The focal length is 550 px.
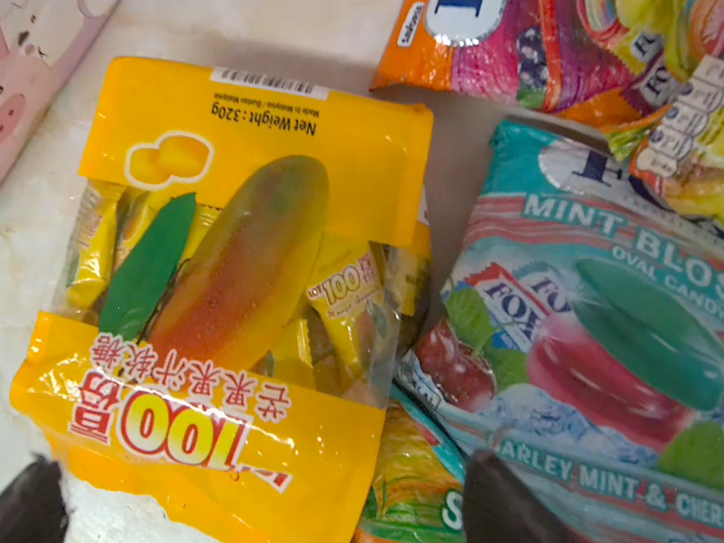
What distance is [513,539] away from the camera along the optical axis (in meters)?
0.10

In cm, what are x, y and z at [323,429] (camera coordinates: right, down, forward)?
(-1.5, 4.8, 19.3)

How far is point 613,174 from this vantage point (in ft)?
0.75

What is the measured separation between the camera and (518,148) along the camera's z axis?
0.788 ft

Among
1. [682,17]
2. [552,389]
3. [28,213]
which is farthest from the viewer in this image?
[28,213]

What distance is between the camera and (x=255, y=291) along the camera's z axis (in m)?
0.20

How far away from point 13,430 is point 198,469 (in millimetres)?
120

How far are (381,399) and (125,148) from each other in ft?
0.42

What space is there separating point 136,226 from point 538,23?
7.30 inches

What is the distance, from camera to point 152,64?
202mm

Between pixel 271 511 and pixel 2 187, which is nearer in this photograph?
pixel 271 511

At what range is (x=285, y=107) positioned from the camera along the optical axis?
7.98 inches

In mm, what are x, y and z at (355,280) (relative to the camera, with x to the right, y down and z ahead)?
(-4, 2, 205)

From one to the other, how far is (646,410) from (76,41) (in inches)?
11.39

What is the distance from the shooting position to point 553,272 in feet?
0.66

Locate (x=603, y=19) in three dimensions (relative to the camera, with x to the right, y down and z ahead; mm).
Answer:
(99, -99, 238)

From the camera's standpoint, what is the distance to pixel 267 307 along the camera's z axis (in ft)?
0.65

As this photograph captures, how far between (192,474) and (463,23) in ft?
0.67

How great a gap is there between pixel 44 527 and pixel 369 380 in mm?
124

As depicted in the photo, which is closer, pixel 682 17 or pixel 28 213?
pixel 682 17

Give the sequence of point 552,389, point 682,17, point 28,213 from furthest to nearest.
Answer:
point 28,213 → point 682,17 → point 552,389

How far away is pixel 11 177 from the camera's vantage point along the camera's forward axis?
0.891 feet

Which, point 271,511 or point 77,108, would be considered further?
point 77,108
